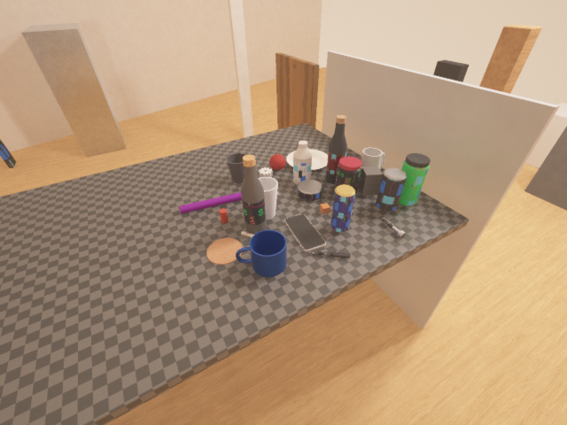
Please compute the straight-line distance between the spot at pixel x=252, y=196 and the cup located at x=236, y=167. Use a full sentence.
From the spot at pixel x=252, y=196 to the cup located at x=236, y=167 it is 28.1cm.
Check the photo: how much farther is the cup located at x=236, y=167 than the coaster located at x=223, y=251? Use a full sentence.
The cup located at x=236, y=167 sits deeper in the scene than the coaster located at x=223, y=251, by 20.7cm.
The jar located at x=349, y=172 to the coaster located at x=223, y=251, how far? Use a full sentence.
The coaster located at x=223, y=251 lies at a distance from the jar located at x=349, y=172 of about 45.1cm.
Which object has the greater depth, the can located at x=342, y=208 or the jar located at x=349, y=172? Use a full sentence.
Of the can located at x=342, y=208 and the jar located at x=349, y=172, the one farther from the camera is the jar.
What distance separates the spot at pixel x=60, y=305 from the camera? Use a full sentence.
Relative to the camera, the spot at pixel x=60, y=305 sits at a depth of 62.1cm.
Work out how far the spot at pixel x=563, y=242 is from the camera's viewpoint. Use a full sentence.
The estimated depth of the spot at pixel x=563, y=242 from the camera is 177.3cm.
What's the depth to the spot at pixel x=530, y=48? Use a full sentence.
The distance between the lens and the spot at pixel x=530, y=48 is 130.4cm.
